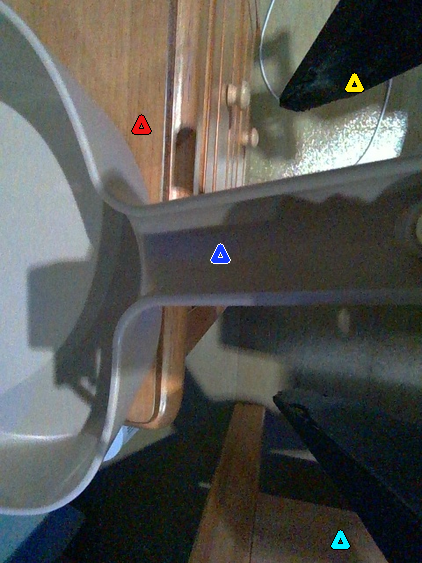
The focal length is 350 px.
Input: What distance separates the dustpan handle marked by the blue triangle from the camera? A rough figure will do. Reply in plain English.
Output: The estimated depth of the dustpan handle marked by the blue triangle from the camera is 0.10 m.
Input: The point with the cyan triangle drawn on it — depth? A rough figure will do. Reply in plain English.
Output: From the lens, the point with the cyan triangle drawn on it is about 0.41 m away.
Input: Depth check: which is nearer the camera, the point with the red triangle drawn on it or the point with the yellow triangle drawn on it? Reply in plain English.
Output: Comparing the point with the red triangle drawn on it and the point with the yellow triangle drawn on it, the smaller distance from the camera belongs to the point with the yellow triangle drawn on it.
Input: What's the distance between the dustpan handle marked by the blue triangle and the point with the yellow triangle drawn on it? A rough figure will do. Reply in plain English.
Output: distance from the dustpan handle marked by the blue triangle to the point with the yellow triangle drawn on it is roughly 0.06 m
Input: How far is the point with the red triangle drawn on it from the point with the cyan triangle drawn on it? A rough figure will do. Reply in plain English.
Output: The point with the red triangle drawn on it and the point with the cyan triangle drawn on it sit about 0.49 m from each other.
